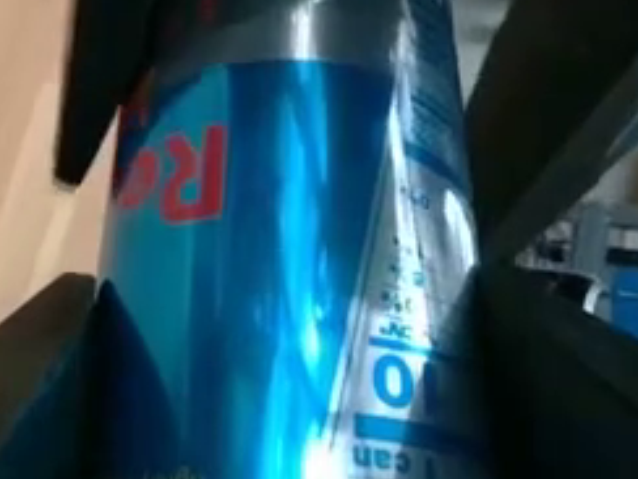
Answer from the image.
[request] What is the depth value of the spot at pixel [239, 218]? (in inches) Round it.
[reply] around 4 inches
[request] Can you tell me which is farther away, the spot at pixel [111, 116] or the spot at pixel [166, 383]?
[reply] the spot at pixel [111, 116]
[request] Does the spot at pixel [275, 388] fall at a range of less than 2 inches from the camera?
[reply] no
